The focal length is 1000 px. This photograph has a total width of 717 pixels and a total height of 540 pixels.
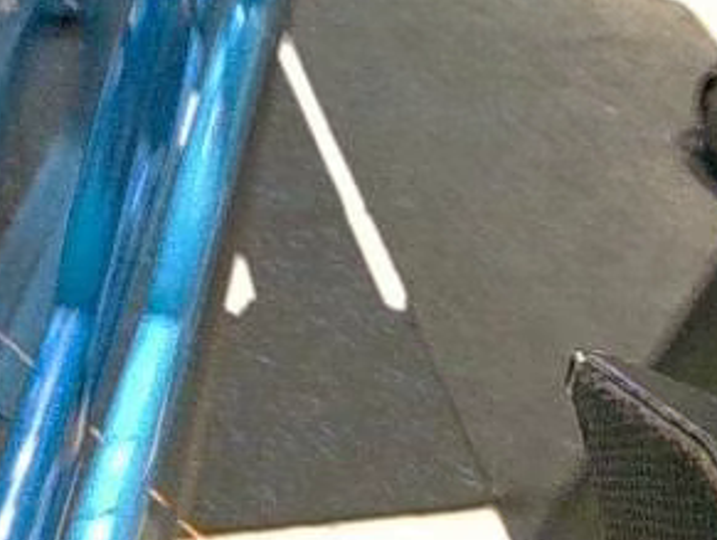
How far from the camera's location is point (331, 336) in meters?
1.151

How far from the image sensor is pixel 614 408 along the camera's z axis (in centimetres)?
10.5

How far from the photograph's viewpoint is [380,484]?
1.042 meters

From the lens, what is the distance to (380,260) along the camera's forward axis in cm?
125.7

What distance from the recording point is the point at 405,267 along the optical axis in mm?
1262

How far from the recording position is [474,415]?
113.9 centimetres

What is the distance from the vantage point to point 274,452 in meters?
1.019

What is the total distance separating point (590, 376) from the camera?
11.3 cm

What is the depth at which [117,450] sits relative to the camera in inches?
4.68

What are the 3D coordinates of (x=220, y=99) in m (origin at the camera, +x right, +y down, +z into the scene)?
(-0.020, -0.025, 0.143)
